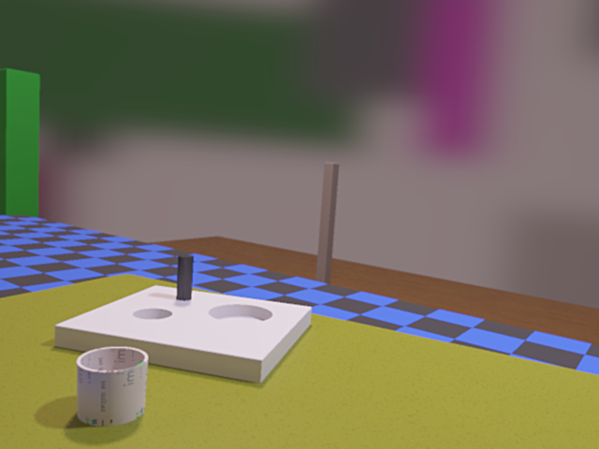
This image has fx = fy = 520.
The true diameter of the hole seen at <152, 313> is 3.0 centimetres.
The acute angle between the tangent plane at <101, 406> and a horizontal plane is 88°.
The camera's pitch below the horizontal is 6°.
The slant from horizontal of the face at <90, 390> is 89°.
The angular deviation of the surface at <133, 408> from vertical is 2°.
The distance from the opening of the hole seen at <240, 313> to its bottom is 1.0 centimetres.
